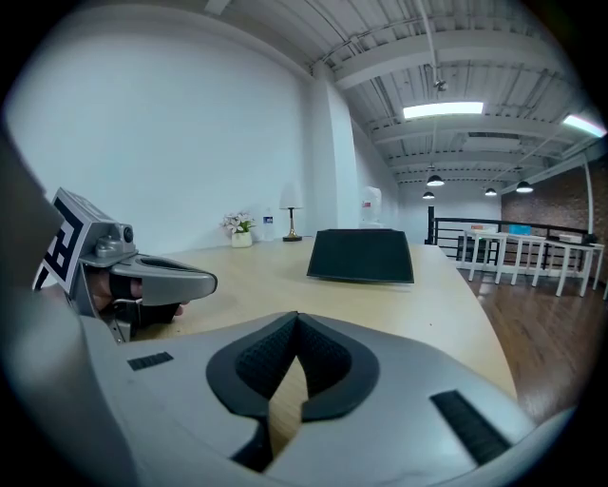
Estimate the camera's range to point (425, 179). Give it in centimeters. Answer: 334.6 cm
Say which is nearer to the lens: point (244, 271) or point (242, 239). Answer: Point (244, 271)
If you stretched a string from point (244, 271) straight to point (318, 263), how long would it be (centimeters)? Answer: 18.4 cm
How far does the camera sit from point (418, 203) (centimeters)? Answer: 351.8 cm
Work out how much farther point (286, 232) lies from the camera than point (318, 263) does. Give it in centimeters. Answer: 84.6 cm
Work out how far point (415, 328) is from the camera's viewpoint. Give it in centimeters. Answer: 11.5 cm
